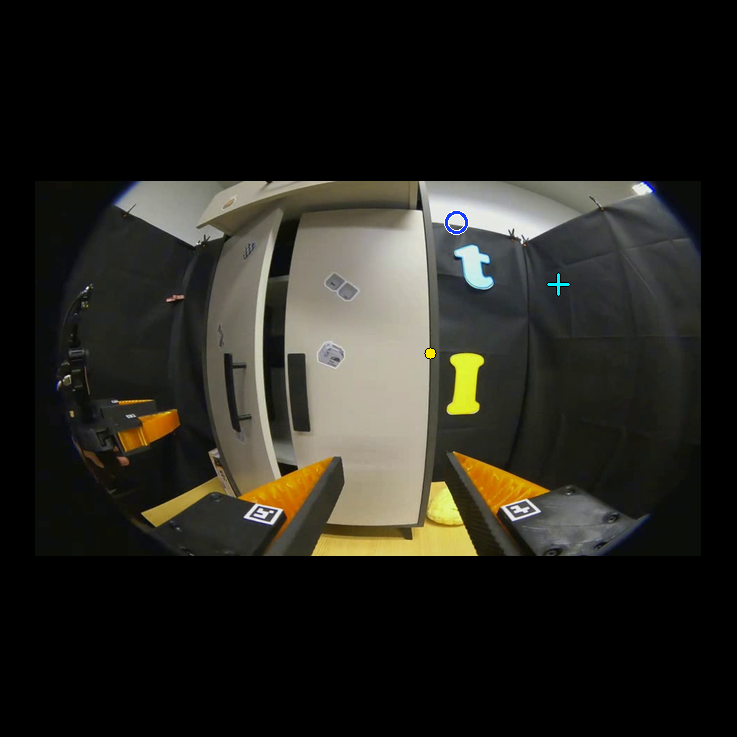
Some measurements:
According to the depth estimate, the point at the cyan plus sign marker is 70.9cm from the camera.
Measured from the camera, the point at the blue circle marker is 98.6cm away.
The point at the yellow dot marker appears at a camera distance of 37.9cm.
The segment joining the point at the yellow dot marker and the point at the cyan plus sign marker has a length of 94.5cm.
